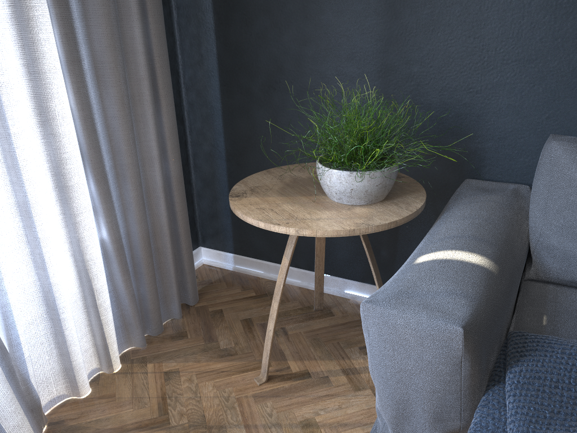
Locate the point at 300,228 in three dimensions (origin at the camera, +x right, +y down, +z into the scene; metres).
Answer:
(0.03, 0.01, 1.28)

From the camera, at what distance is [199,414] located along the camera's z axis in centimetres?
152

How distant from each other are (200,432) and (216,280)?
881 millimetres

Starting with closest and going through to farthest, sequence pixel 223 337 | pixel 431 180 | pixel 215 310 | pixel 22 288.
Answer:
pixel 22 288
pixel 431 180
pixel 223 337
pixel 215 310

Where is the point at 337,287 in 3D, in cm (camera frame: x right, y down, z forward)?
(21, 26, 211)

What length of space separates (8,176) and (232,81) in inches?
37.7

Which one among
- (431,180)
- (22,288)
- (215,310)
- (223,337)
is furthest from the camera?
(215,310)

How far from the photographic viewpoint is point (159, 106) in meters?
1.73

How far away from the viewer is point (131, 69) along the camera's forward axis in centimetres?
159

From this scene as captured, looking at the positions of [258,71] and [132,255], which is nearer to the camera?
[132,255]

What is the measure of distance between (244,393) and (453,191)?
3.20 ft

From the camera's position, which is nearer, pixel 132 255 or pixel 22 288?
pixel 22 288

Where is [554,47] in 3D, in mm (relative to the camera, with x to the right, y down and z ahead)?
(766, -509, 1438)

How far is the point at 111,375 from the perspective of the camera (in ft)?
5.56

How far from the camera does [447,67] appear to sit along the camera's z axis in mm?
1591

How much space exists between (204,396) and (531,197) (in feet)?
3.75

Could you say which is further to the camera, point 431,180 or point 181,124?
point 181,124

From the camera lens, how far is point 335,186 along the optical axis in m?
1.38

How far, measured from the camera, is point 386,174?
1265mm

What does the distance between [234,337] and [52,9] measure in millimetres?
1206

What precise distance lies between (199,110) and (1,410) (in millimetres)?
1311

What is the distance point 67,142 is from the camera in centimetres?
139

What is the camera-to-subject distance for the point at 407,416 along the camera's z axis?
102 cm
